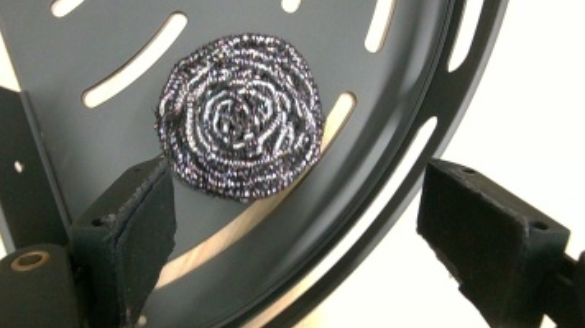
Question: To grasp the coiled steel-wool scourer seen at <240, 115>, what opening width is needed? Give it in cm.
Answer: 5.4 centimeters.

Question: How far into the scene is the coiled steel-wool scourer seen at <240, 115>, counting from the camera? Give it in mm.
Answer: 113 millimeters.

